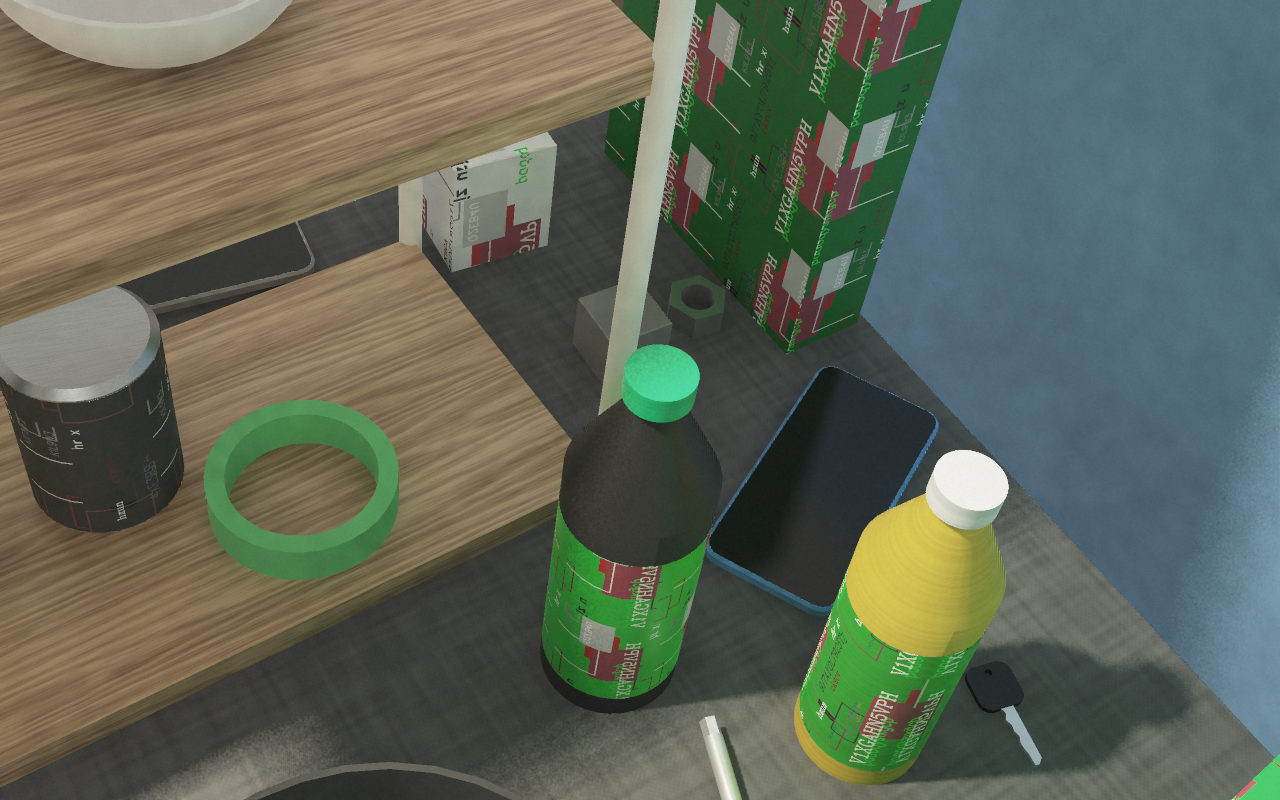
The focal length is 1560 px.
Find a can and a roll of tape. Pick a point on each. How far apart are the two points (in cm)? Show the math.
Can: at (93, 411), depth ≈ 70.1 cm
Roll of tape: at (297, 430), depth ≈ 81.5 cm
Offset in the image plane ≈ 6.7 cm
Depth offset = 81.5 − 70.1 = 11.4 cm
Straight-line distance = √(offset in the image plane² + depth offset²) = √(6.7² + 11.4²) = 13.2 cm
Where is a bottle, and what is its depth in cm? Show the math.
Position in the image: (630, 539)
Edge pixels: (556, 518), (708, 539)
Size in the image = √((708 − 556)² + (539 − 518)²) = 153 px
Real size ≈ 6.6 cm
Depth = focal length × real size / size in the image = 1560 × 6.6 / 153 = 67.3 cm
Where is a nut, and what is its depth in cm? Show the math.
Position in the image: (698, 296)
Edge pixels: (668, 304), (723, 309)
Size in the image = √((723 − 668)² + (309 − 304)²) = 55 px
Real size ≈ 3.3 cm
Depth = focal length × real size / size in the image = 1560 × 3.3 / 55 = 93.6 cm
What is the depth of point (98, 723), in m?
0.71
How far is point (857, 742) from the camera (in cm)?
72.3
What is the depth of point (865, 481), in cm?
86.1
